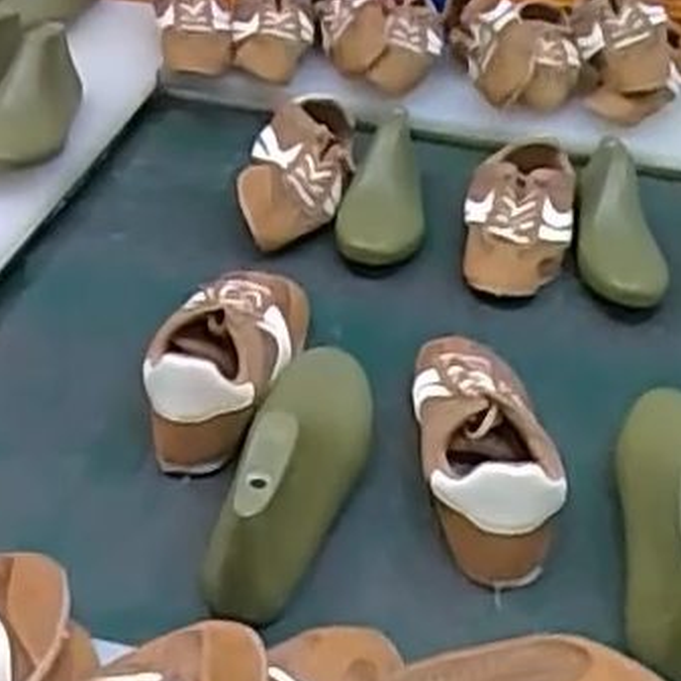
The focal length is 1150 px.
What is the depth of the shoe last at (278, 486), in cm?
81.3
